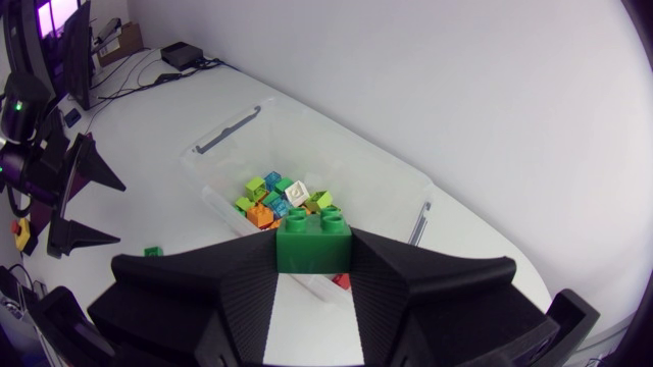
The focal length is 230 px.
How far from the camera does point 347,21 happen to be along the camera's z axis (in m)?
0.425

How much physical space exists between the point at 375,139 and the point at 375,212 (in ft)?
0.907

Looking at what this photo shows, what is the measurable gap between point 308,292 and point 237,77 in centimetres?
69.2

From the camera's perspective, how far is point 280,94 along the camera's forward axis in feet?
2.196

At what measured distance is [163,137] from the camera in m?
0.504

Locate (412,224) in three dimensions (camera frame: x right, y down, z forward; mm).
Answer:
(114, 64, 257)

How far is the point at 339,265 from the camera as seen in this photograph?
90 millimetres

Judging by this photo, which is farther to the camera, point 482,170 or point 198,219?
point 482,170

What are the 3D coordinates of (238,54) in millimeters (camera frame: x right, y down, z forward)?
(-281, -418, 718)

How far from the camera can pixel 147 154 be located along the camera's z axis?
0.460 metres

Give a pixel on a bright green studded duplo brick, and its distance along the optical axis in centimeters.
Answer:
(314, 243), 8.9 centimeters

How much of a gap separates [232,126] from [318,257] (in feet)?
0.873

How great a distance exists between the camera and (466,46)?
306 mm

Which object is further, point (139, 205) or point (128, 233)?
point (139, 205)

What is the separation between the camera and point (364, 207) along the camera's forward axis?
1.159ft

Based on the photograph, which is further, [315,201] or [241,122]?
[315,201]

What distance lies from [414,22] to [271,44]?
41.7 centimetres

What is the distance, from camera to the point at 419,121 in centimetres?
46.6
